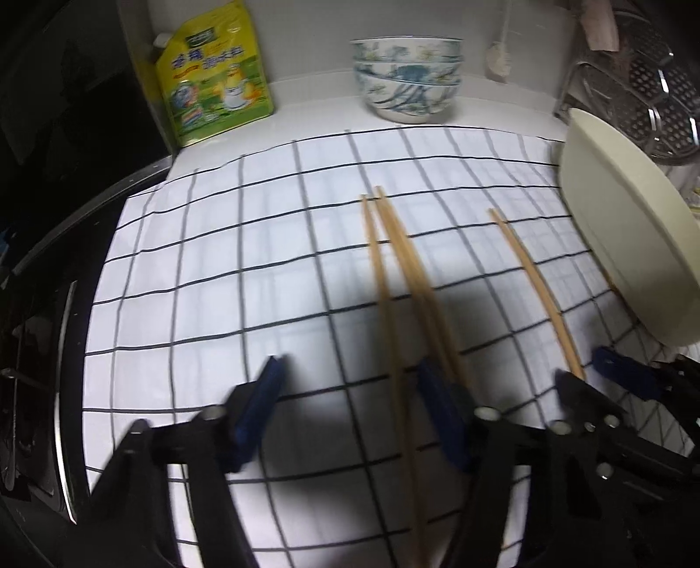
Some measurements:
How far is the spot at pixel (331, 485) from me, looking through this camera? 9.8 centimeters
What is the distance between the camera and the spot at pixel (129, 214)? 17.4 centimeters
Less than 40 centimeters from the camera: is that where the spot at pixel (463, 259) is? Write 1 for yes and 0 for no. 1
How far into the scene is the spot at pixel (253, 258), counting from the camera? 15.7 centimeters
